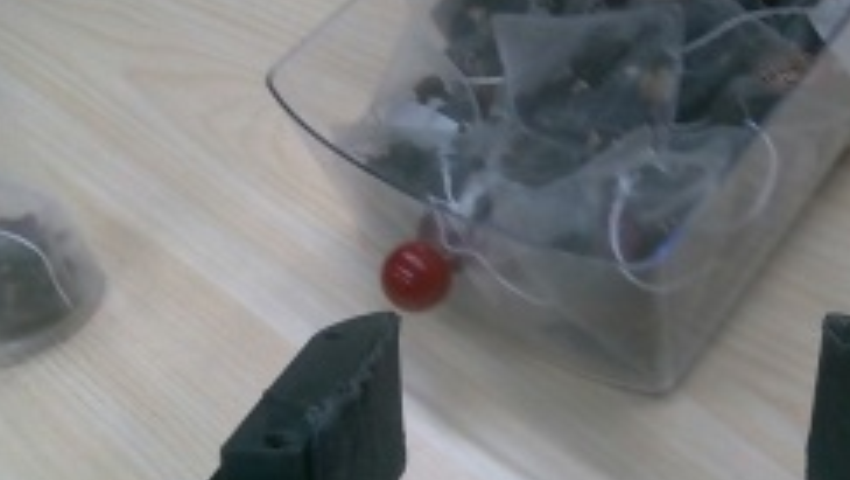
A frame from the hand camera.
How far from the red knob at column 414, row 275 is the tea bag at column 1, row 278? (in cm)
That's roughly 11.7 centimetres.
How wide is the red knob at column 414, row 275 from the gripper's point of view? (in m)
0.017 metres or so.
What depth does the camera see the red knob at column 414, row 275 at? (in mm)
That's 182 millimetres.
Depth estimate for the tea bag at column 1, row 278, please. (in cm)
20.4 centimetres, roughly.
